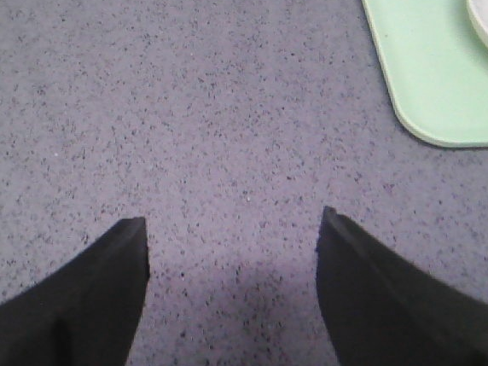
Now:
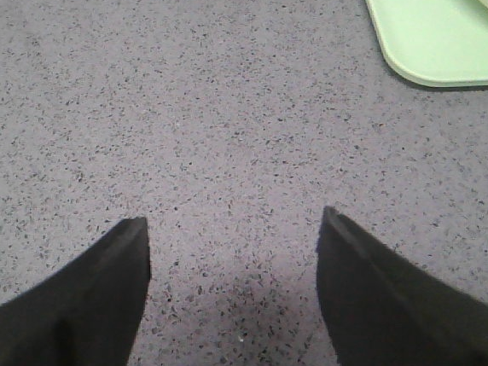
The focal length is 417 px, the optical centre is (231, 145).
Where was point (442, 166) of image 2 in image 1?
[453, 234]
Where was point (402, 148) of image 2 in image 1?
[413, 213]
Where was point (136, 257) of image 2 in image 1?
on the gripper
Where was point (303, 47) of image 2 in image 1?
[312, 99]
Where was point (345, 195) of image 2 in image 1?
hidden
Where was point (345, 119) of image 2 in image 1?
[356, 180]
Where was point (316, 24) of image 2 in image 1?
[325, 74]
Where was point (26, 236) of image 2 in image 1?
hidden
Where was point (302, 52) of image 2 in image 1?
[312, 104]
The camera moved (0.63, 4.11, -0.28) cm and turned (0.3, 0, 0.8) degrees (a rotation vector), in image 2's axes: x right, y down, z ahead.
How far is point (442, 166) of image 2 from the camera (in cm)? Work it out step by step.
In image 1: (453, 234)
Lens distortion: small
Without the rotation = (453, 234) rotated by (-0.3, 0, -0.8) degrees = (454, 233)
Shift in y = 233 − 166 = 67 px
Pixels from centre = 233 − 145 = 88 px
Depth = (focal length × move down − pixels from centre × move ahead) / shift = (417 × 4.11 − 88 × (-0.28)) / 67 = (1713.87 − (-24.64)) / 67 = 1738.51 / 67 = 25.9 cm
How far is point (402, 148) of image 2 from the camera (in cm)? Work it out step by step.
In image 1: (413, 213)
Lens distortion: small
Without the rotation = (413, 213) rotated by (-0.3, 0, -0.8) degrees = (414, 213)
Shift in y = 213 − 148 = 65 px
Pixels from centre = 213 − 145 = 68 px
Depth = (focal length × move down − pixels from centre × move ahead) / shift = (417 × 4.11 − 68 × (-0.28)) / 65 = (1713.87 − (-19.04)) / 65 = 1732.91 / 65 = 26.7 cm
